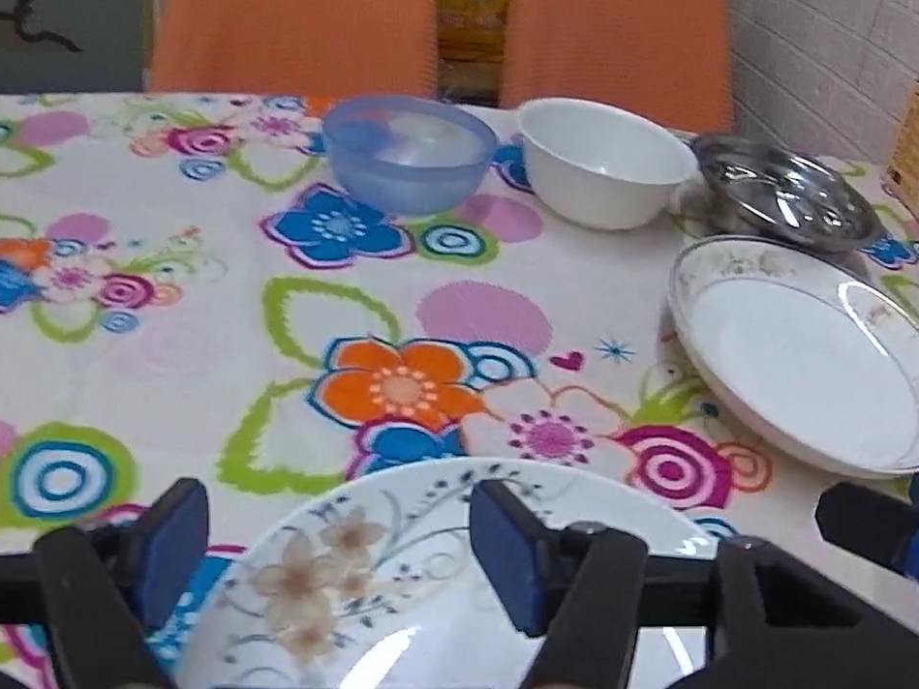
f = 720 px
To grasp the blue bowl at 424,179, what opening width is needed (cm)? 9.3 cm.
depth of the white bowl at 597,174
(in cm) 36.7 cm.
